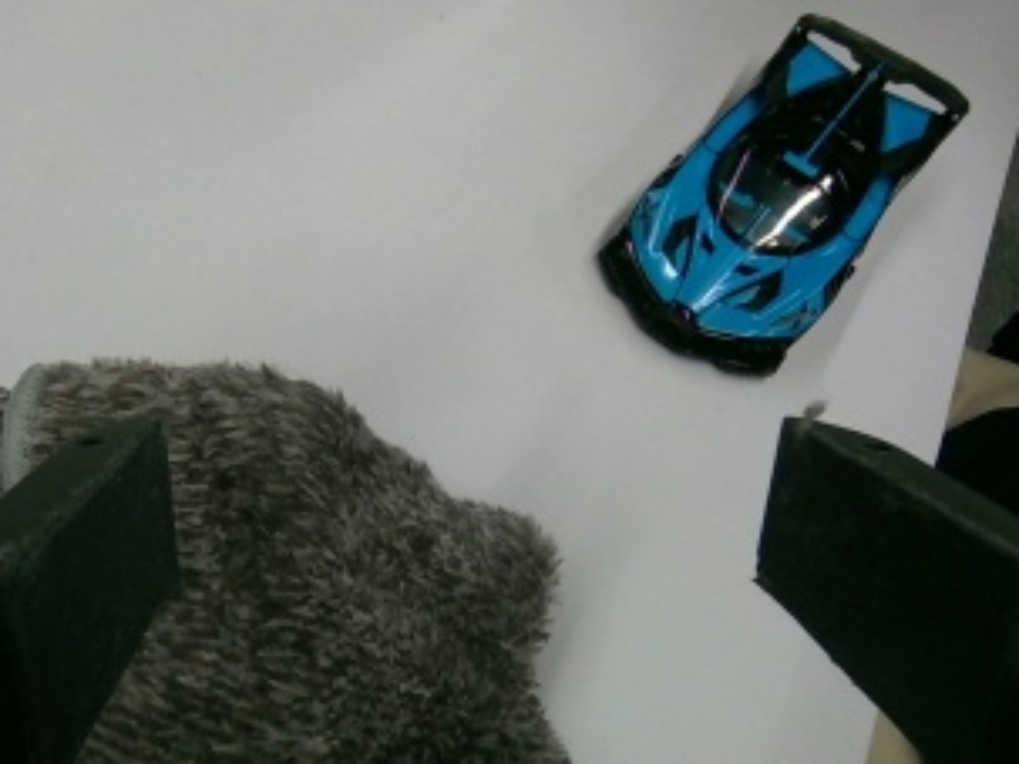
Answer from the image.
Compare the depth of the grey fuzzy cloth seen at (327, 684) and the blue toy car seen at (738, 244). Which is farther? the blue toy car
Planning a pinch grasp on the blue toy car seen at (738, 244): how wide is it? 0.062 m
